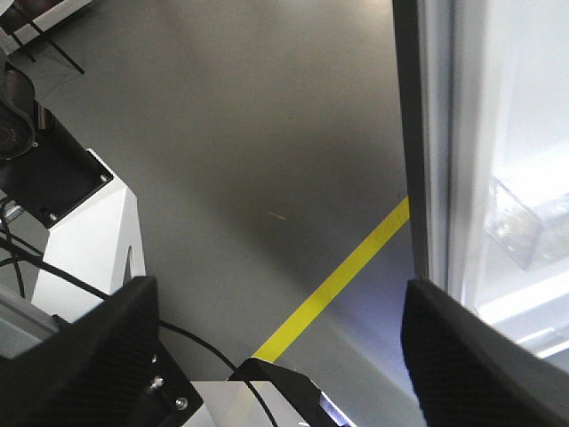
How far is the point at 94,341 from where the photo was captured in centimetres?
8.3

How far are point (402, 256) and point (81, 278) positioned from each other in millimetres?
962

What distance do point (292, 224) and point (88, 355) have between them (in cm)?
129.9

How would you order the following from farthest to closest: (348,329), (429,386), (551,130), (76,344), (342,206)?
(342,206) → (348,329) → (551,130) → (429,386) → (76,344)

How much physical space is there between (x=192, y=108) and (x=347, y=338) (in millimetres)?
1206

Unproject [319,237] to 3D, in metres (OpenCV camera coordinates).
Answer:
(0.109, 0.107, 1.322)

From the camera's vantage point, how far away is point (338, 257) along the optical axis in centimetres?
126.2

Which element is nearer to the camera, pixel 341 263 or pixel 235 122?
pixel 341 263

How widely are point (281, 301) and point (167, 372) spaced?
0.87 metres

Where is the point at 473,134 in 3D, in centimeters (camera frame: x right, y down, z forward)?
(12.0, -4.3, 27.9)

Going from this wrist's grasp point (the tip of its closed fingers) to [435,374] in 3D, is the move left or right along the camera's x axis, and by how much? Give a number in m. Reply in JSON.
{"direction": "right", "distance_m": 0.034}

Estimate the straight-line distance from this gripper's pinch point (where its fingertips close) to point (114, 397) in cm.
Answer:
4.7

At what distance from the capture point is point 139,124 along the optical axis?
1.92 meters

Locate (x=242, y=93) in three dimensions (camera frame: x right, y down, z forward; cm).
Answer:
(-17.6, -46.1, 187.3)

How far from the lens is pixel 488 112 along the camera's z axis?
0.26m

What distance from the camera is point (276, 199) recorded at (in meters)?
1.45

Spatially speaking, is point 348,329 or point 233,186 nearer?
point 348,329

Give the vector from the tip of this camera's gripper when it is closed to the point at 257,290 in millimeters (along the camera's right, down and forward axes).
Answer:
(-75, 225, 1141)

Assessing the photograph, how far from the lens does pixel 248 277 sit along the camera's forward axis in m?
1.29

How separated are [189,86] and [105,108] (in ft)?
1.37

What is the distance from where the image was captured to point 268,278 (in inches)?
50.52

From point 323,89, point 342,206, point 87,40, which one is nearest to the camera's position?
point 342,206

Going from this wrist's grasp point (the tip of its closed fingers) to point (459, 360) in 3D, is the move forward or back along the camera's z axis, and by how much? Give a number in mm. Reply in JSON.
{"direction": "back", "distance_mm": 32}

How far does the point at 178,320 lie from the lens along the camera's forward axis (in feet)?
4.12

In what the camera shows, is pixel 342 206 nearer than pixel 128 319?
No

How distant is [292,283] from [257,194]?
1.213 ft

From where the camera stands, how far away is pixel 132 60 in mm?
2297
